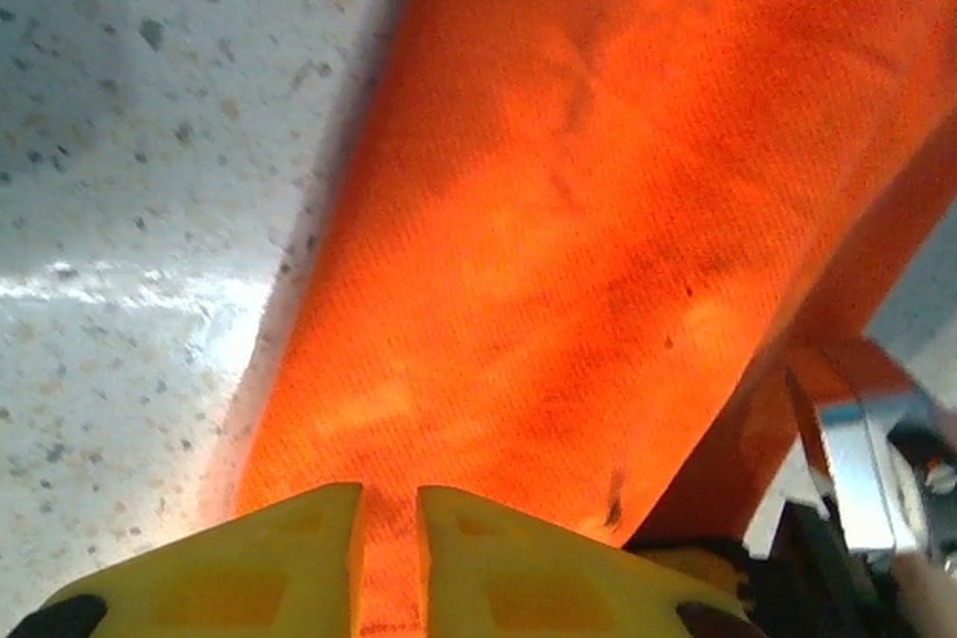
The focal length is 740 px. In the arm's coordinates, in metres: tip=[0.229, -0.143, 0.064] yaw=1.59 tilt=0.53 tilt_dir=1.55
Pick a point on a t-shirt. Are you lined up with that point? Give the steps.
T-shirt: at (587, 180)
Where the gripper would land: (240, 320)
Offset right in the image ≈ 0.070 m
Offset up in the image ≈ 0.018 m
Image right, in the arm's axes = (cos(yaw), sin(yaw)) = (cos(1.59), sin(1.59)) = (-0.019, 1.000)
Image up, in the arm's axes = (-sin(yaw), cos(yaw)) = (-1.000, -0.019)
Move = offset right · image right + offset up · image up = 0.070 · (-0.019, 1.000) + 0.018 · (-1.000, -0.019) = (-0.019, 0.070) m
New position = tip + move = (0.229, -0.143) + (-0.019, 0.070) = (0.210, -0.073) m
Distance to move = √((-0.019)² + 0.070²) = 0.073 m
Lined up (within 0.02 m)? 0.073 ≥ 0.02, so no
